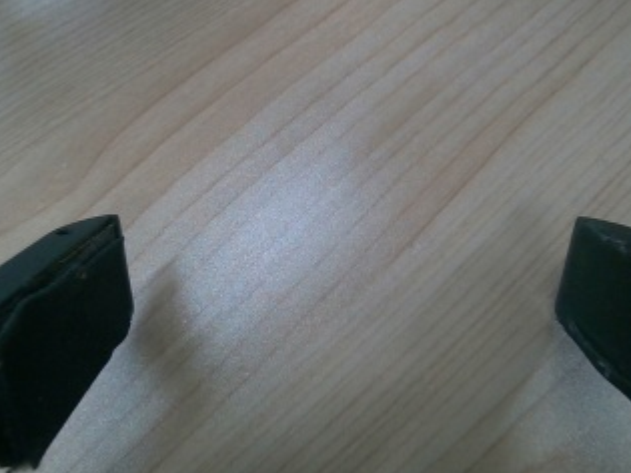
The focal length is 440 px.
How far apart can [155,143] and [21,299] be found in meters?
0.066

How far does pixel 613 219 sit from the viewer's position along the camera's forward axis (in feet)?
0.356

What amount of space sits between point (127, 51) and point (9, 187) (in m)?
0.050

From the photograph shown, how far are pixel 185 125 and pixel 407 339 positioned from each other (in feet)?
0.265

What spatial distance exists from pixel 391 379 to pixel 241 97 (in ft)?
0.276

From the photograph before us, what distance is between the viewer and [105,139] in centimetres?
11.8

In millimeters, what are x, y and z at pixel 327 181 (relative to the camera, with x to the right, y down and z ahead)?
(3, -14, 113)

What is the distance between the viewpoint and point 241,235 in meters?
0.109

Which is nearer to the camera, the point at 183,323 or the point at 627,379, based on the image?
the point at 627,379

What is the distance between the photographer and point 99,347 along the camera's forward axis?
77mm

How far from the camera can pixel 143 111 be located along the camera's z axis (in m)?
0.120

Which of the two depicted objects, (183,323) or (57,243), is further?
(183,323)

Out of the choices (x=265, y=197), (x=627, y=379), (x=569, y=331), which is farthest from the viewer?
(x=265, y=197)

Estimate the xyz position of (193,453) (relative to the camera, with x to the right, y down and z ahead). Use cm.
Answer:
(-2.6, 4.7, 9.4)

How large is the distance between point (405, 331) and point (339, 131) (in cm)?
5.5

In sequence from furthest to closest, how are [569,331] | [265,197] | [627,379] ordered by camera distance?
[265,197] → [569,331] → [627,379]

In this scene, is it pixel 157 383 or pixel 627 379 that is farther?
pixel 157 383

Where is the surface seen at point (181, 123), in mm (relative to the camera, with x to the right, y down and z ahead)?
(-37, -31, 119)

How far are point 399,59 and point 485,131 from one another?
3.2 cm

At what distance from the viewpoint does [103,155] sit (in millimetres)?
116

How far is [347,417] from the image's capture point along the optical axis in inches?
3.77

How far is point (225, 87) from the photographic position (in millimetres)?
122

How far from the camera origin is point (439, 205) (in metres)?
0.111
